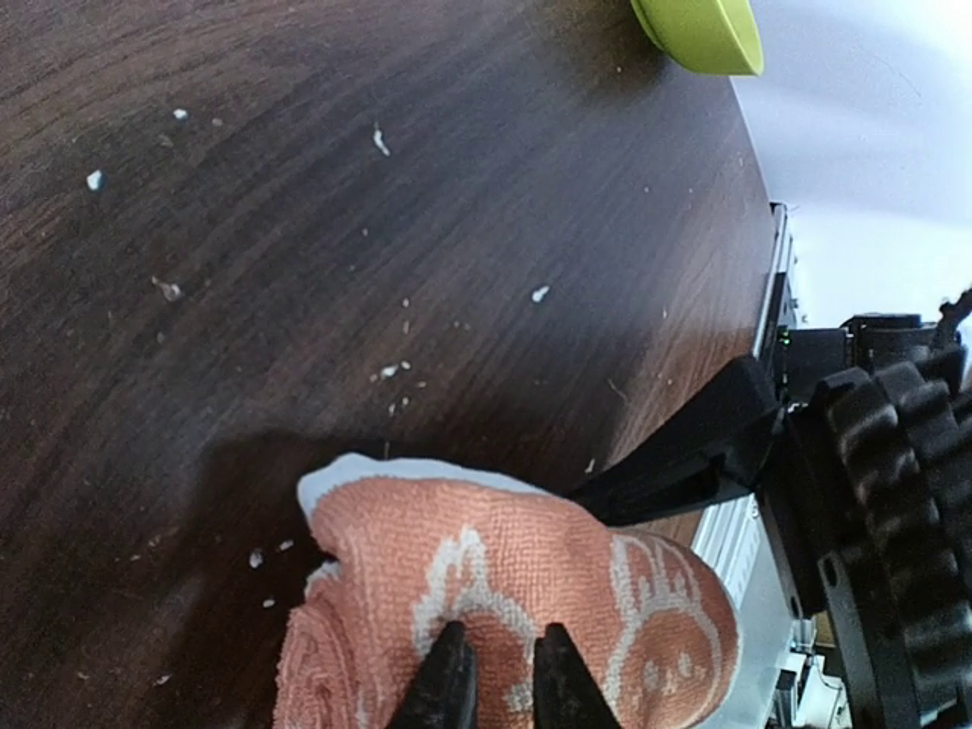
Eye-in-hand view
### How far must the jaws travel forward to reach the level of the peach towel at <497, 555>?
1.1 centimeters.

